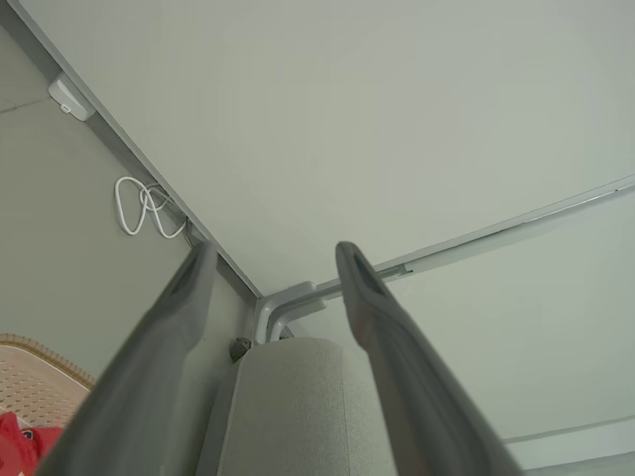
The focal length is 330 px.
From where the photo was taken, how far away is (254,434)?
0.548m

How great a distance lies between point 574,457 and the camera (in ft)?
4.301

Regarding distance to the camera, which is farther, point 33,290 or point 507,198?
point 507,198

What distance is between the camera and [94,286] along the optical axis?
0.563 metres

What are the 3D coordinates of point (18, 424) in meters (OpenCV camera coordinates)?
(-0.370, 0.234, 0.359)

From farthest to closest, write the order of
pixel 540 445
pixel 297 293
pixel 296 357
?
pixel 540 445 > pixel 297 293 > pixel 296 357

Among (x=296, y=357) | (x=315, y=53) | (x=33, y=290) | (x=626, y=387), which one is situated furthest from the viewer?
(x=626, y=387)

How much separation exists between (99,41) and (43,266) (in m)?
0.435

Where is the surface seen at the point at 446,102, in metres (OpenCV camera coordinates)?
(0.252, -0.267, 0.647)

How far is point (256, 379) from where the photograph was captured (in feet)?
2.099

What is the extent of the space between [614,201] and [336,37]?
0.717 metres

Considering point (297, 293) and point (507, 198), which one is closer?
point (507, 198)

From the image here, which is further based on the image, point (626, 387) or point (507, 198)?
point (626, 387)

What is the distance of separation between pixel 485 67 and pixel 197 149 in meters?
0.597

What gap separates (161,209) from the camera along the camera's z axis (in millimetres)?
805

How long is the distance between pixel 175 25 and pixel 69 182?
0.365 meters

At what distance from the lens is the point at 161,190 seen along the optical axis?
0.822 meters

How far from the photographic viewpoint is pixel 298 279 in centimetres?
93.5

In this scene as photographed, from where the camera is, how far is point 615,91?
633 millimetres

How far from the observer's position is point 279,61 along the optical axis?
1.955 feet

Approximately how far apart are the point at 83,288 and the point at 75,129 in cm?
35.8

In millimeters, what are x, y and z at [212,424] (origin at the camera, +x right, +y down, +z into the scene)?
(-204, 365, 621)

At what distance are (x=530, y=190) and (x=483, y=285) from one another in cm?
29.0
